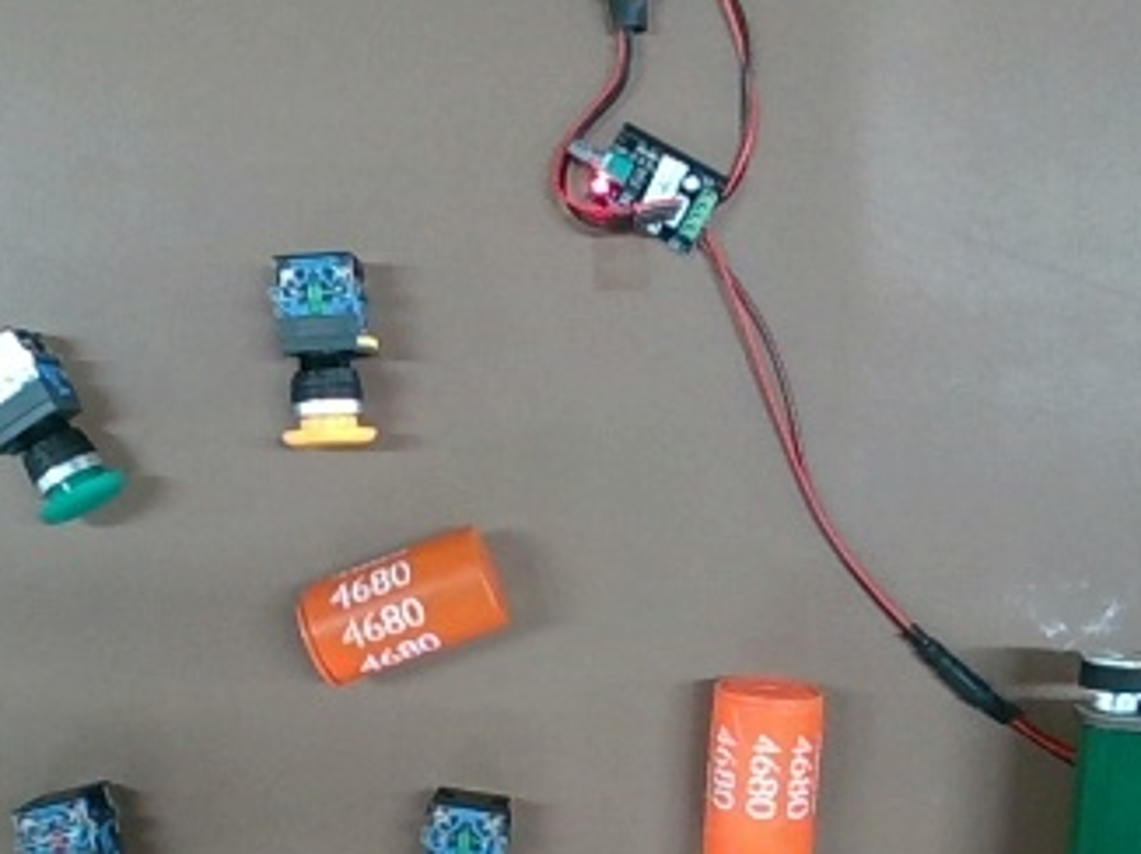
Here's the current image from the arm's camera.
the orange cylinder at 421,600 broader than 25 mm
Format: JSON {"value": true}
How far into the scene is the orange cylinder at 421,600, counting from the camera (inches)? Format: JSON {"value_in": 21.7}
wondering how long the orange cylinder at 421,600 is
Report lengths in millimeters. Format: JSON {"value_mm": 82}
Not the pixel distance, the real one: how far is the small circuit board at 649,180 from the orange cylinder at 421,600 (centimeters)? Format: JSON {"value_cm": 19.6}
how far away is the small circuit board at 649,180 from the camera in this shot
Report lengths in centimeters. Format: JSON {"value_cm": 55.6}
